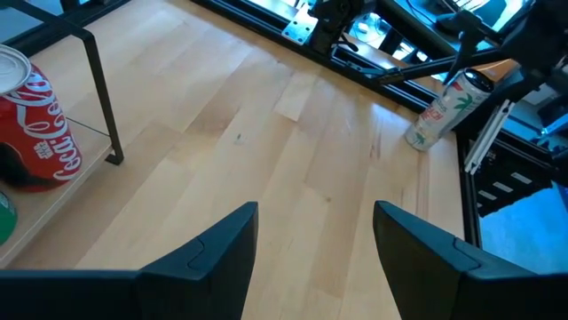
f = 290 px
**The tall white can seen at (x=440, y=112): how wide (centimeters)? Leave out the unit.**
5.5

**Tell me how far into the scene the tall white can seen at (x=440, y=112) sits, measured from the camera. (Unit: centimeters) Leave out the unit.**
48.5

